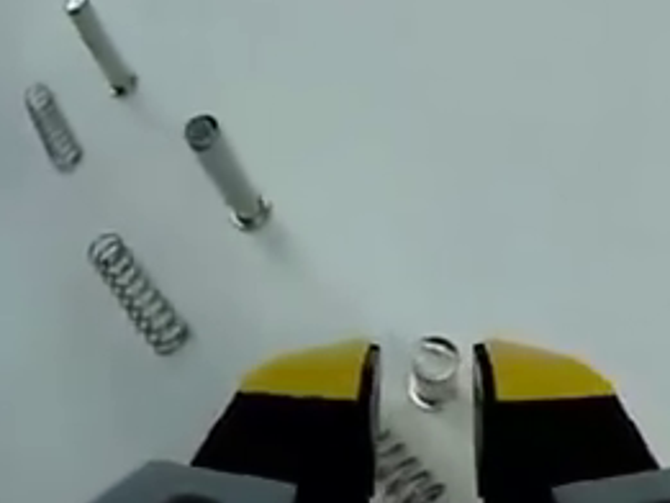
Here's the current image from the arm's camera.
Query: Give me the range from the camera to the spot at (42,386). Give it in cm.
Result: It's roughly 19.8 centimeters from the lens.
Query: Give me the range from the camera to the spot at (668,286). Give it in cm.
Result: It's roughly 17.6 centimeters from the lens.
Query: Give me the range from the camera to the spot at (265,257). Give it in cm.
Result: It's roughly 20.7 centimeters from the lens.
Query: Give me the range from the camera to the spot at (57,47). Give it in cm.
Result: It's roughly 27.6 centimeters from the lens.
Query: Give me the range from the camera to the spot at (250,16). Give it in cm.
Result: It's roughly 26.1 centimeters from the lens.
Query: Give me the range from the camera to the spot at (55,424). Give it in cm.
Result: It's roughly 19.1 centimeters from the lens.
